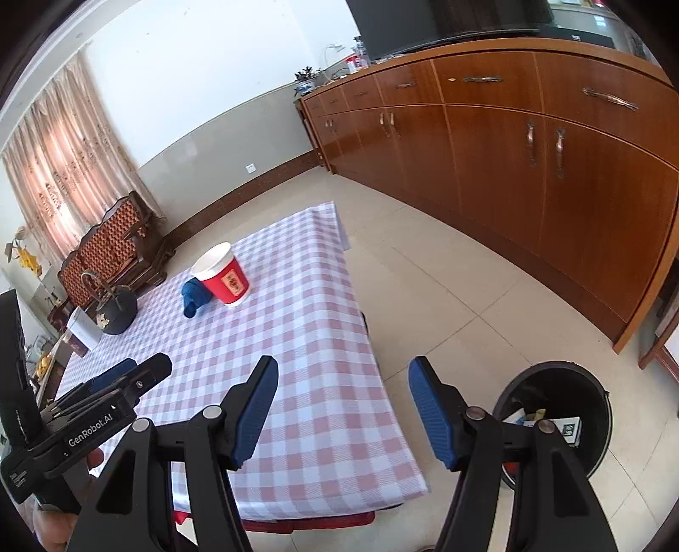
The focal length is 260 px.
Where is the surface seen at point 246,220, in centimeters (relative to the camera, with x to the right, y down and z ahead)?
(-81.4, -61.6, 206.0)

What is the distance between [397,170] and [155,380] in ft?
4.330

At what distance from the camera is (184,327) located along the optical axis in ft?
1.282

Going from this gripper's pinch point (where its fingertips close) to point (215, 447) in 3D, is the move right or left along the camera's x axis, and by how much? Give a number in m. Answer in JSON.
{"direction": "left", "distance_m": 0.039}

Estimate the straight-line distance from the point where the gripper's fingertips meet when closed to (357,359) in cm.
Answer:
13.8

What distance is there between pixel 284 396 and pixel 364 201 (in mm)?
1454

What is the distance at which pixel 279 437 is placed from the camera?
0.670 feet

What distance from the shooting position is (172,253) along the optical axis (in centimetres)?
223.5

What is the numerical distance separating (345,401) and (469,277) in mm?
783

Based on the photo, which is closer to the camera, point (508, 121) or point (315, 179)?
point (508, 121)

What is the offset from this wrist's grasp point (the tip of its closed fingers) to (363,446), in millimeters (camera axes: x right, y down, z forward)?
(16, 88, 57)

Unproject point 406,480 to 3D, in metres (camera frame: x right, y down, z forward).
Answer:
(0.048, 0.140, 0.153)

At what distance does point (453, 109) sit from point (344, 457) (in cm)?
92.5

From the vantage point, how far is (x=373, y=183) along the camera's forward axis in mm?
1557

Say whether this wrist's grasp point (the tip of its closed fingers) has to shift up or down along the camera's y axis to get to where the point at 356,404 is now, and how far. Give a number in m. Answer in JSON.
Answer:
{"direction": "down", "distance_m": 0.063}

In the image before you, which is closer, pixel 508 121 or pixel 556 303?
pixel 508 121

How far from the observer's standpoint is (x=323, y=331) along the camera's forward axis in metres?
0.277

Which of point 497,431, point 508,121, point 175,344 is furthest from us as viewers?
point 508,121

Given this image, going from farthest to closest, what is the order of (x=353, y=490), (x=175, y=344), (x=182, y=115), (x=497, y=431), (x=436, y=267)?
(x=182, y=115)
(x=436, y=267)
(x=175, y=344)
(x=353, y=490)
(x=497, y=431)

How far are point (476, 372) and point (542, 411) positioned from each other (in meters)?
0.233

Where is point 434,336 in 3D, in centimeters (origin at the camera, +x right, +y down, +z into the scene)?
(27.4, 13.2, 73.5)

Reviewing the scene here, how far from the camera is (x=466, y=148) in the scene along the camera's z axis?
2.298 feet

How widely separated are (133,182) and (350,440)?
2.874 m

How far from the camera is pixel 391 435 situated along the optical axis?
0.196 m

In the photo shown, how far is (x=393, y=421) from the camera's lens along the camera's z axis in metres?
0.211

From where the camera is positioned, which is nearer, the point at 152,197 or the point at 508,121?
the point at 508,121

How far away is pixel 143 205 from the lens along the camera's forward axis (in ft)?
6.337
